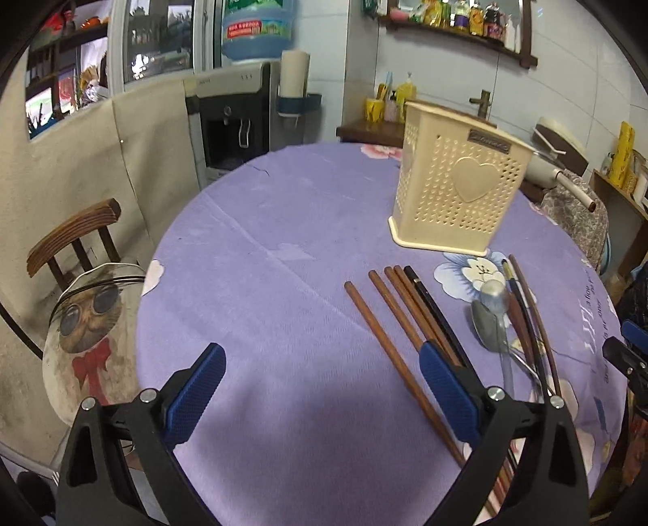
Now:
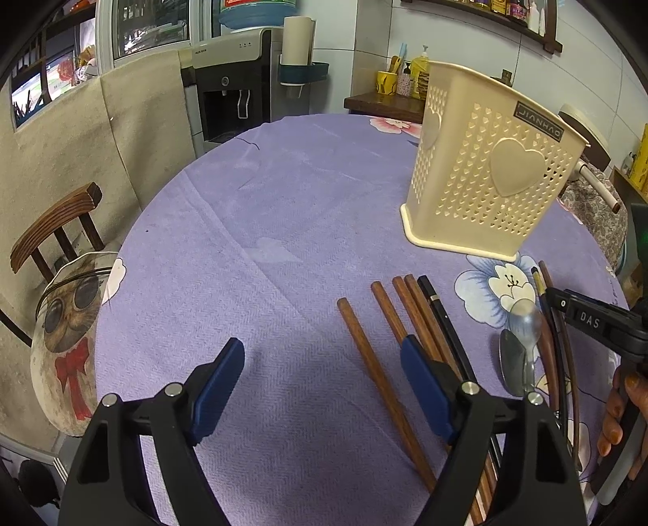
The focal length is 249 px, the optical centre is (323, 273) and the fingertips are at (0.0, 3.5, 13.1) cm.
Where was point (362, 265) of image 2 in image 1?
[361, 260]
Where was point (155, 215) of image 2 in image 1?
[186, 226]
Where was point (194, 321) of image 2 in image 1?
[233, 302]
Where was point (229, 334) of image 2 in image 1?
[263, 309]
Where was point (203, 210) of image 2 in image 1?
[229, 223]
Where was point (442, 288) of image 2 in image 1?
[423, 275]
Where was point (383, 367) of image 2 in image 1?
[382, 326]
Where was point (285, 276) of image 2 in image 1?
[303, 268]
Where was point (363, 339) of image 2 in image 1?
[365, 307]
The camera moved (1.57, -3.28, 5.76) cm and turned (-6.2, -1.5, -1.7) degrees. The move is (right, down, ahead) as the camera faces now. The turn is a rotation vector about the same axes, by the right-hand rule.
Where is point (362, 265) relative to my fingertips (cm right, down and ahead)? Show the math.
Match in image 1: (361, 260)
Lens distortion: small
Corrected for the turn = (361, 260) rotated by (6.2, 1.5, 1.7) degrees = (369, 234)
Disparity in y = 234 - 265 = -31 px
Pixels from centre = 234 - 273 = -39 px
Depth = (focal length * move down - pixels from centre * move ahead) / disparity = (249 * (-3.28) - (-39) * 5.76) / (-31) = (-816.72 - (-224.64)) / (-31) = -592.08 / (-31) = 19.1 cm
Right of the camera = (x - centre x) * depth / focal length = (362 - 323) * 19.1 / 249 = 3.0 cm
Down from the camera = (y - centre y) * depth / focal length = (265 - 273) * 19.1 / 249 = -0.6 cm
From the fingertips = (right, down, depth) - fingertips = (3.0, -0.6, 19.1) - (0.0, 3.5, 13.1) = (3.0, -4.1, 6.0) cm
Is that point where the fingertips would close? no
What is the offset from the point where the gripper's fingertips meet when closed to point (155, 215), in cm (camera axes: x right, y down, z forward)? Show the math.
Match in image 1: (186, 226)
Lens distortion: too large to triangulate
Estimated depth ≈ 22.7 cm
Right of the camera ≈ -18.8 cm
Down from the camera ≈ -6.5 cm
From the fingertips = (right, down, depth) - fingertips = (-18.8, -6.5, 22.7) - (0.0, 3.5, 13.1) = (-18.8, -10.0, 9.6) cm
Is that point where the fingertips would close? no
